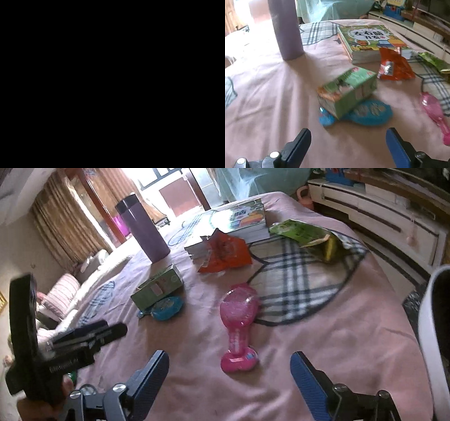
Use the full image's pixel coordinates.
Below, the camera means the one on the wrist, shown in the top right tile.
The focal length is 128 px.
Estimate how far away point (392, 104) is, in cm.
19.9
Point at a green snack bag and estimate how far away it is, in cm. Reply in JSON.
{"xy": [437, 62], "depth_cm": 24.9}
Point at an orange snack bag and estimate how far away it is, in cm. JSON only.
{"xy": [392, 66], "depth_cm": 22.4}
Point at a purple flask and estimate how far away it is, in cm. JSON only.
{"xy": [286, 23], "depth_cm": 22.3}
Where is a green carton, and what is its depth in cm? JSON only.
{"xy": [347, 90], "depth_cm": 16.5}
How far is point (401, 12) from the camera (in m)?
0.975
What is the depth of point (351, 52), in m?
0.249
